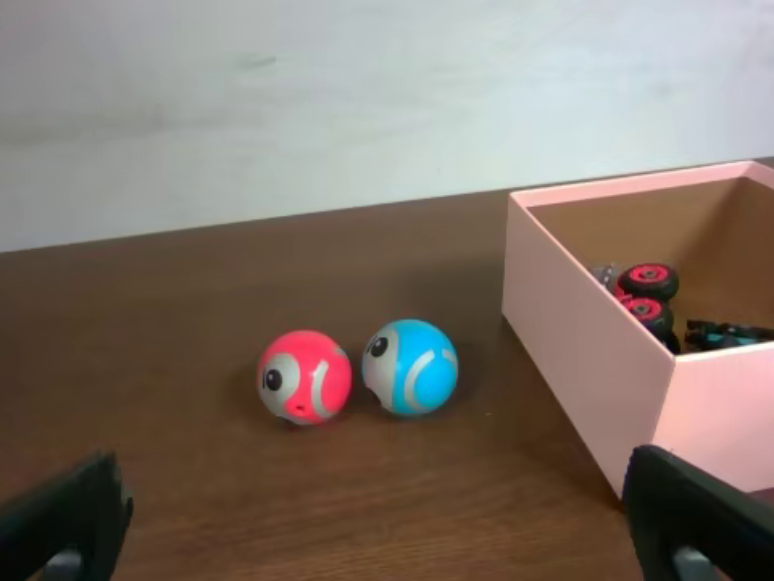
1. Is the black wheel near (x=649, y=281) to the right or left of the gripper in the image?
right
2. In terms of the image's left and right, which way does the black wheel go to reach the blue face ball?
left
